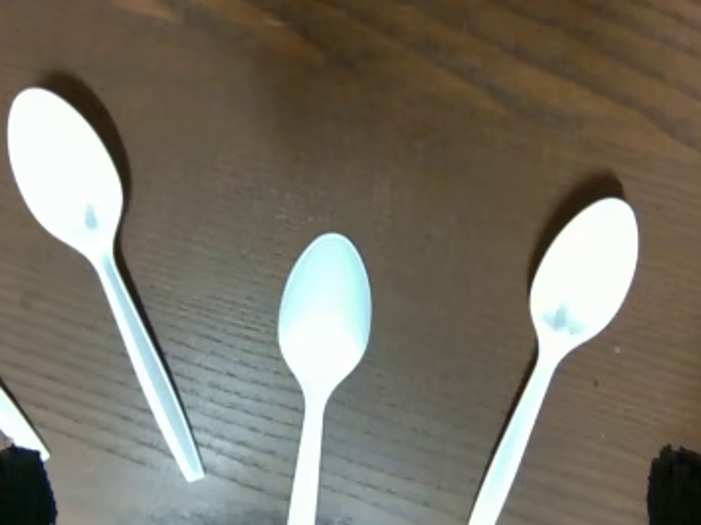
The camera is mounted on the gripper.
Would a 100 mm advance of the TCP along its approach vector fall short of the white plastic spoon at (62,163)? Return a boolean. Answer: true
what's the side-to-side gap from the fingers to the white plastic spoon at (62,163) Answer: left by 10.6 cm
